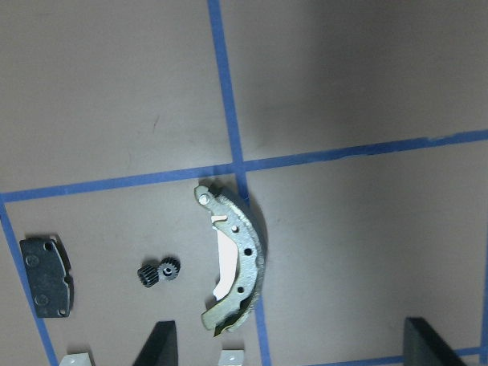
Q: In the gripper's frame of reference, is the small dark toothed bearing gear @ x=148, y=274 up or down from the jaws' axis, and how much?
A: down: 47 mm
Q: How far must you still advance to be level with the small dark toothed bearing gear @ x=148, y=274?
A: 208 mm
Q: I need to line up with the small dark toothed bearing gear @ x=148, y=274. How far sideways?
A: left: 124 mm
